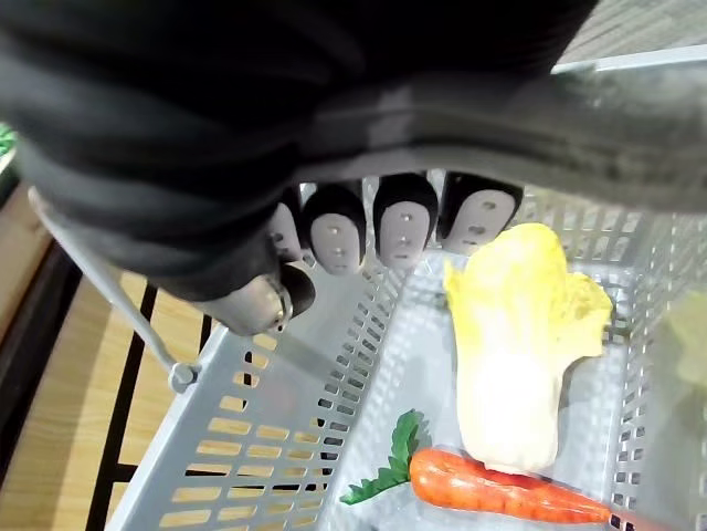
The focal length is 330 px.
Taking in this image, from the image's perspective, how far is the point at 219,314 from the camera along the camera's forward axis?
3.38 inches

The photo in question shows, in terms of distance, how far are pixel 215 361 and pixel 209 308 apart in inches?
3.24

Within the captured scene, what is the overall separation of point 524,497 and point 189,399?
207mm

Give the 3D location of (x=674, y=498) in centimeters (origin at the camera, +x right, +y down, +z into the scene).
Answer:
(12.7, 8.5, 12.4)

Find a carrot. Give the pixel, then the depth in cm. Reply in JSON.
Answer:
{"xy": [502, 491], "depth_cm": 21.2}

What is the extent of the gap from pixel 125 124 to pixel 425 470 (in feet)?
0.865

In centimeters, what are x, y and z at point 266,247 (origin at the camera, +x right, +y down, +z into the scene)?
(-1.8, -0.7, 7.9)

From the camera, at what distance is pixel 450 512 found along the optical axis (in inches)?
9.60

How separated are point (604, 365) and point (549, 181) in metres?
0.247

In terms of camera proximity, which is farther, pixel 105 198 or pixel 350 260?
pixel 350 260

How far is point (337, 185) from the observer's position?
84mm

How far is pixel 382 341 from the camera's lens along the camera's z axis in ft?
1.005

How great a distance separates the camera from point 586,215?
24.1 cm

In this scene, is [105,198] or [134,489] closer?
[105,198]

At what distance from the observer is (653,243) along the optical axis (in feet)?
0.730

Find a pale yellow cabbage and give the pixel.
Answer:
(519, 343)

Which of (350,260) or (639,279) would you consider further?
(639,279)

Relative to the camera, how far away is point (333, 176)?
0.231ft

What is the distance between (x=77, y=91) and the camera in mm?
40
